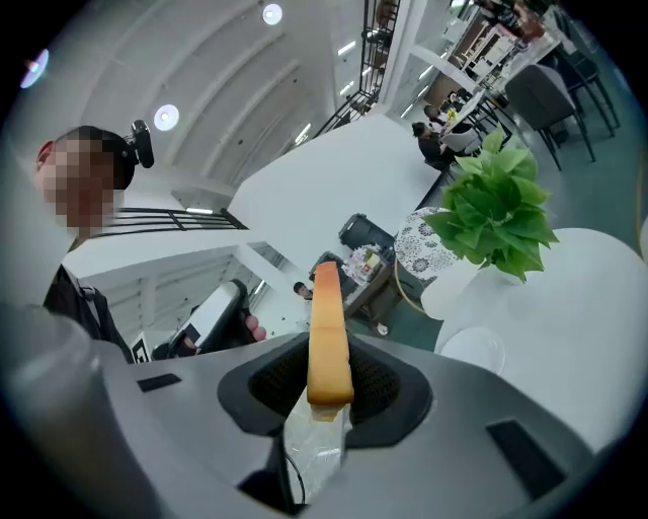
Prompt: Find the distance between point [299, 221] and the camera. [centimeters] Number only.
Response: 312.3

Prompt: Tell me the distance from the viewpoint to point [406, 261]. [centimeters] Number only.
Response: 82.9

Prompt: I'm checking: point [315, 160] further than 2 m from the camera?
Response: yes

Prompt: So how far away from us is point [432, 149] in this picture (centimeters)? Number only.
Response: 174.1

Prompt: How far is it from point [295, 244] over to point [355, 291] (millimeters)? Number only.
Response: 2210

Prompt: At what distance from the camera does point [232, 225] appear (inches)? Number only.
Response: 129.5

